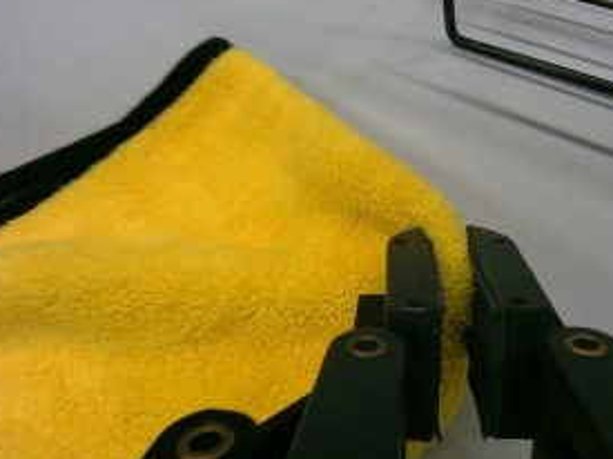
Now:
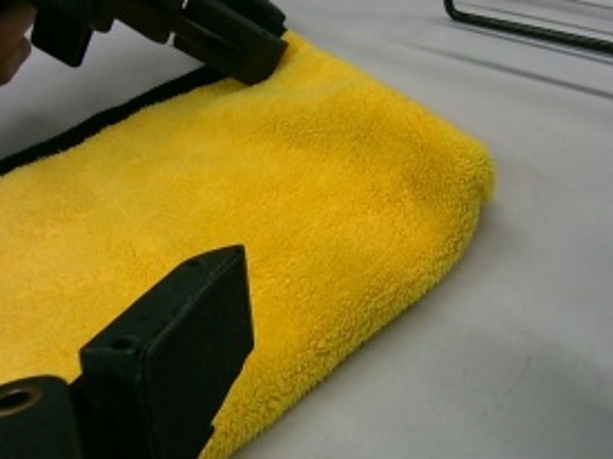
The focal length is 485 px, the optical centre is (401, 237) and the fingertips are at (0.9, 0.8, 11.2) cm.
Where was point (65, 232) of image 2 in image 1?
out of view
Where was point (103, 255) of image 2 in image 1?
[23, 382]
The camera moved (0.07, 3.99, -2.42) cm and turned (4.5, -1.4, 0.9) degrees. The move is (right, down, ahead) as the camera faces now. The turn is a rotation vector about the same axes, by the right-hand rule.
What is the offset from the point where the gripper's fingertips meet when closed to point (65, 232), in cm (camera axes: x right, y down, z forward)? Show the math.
In image 1: out of view, so can't triangulate
Depth by eye ≈ 17.2 cm
Right of the camera = (x − centre x) × depth ÷ focal length = (65 − 401) × 17.2 ÷ 485 = -11.9 cm
Down from the camera = (y − centre y) × depth ÷ focal length = (232 − 237) × 17.2 ÷ 485 = -0.2 cm
From the fingertips = (right, down, depth) − fingertips = (-11.9, -0.2, 17.2) − (0.9, 0.8, 11.2) = (-12.8, -1.0, 6.0) cm
Between the fingers? no
